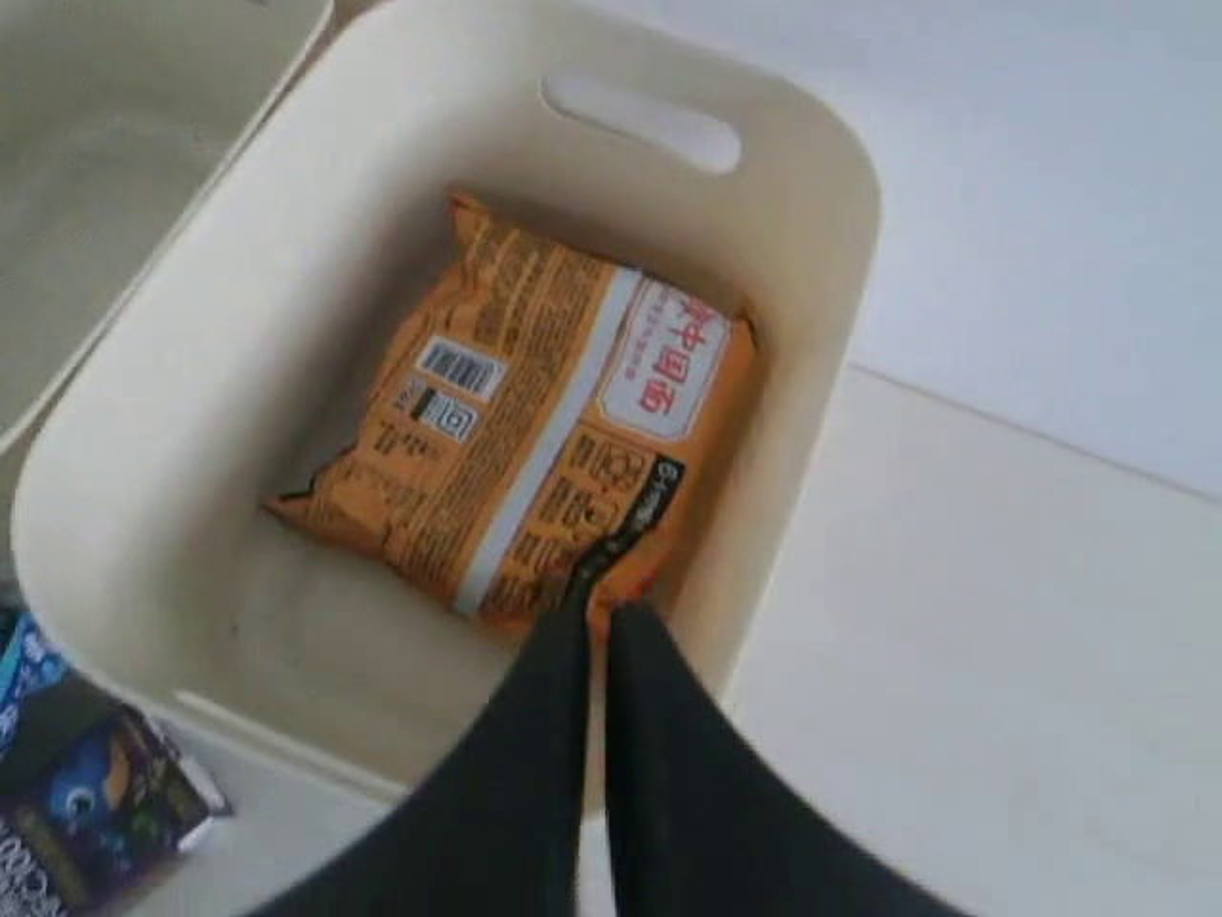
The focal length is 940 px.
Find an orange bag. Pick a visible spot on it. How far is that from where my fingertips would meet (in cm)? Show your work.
Where the fingertips would meet: at (604, 668), depth ≈ 12.0 cm
Orange bag: at (554, 396), depth ≈ 32.8 cm
Ahead = object depth - fingertip depth = 32.8 - 12.0 = 20.8 cm
Right of the fingertips ≈ -1.8 cm
Down from the fingertips ≈ -4.0 cm
Total distance = √(ahead² + right² + down²) = √(20.8² + (-1.8)² + (-4.0)²) = 21.3 cm
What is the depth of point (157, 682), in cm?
23.2
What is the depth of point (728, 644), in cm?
22.0
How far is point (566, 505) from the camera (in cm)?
31.4
